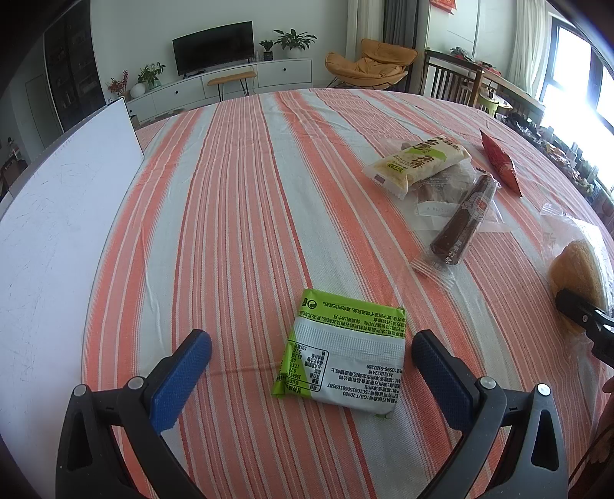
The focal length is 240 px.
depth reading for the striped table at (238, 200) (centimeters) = 17.6
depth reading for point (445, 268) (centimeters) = 13.6
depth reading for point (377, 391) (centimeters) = 8.8
